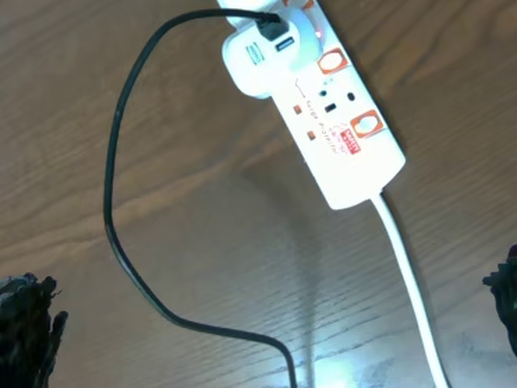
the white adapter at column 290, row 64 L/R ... right
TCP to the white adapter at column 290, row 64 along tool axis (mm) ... 235
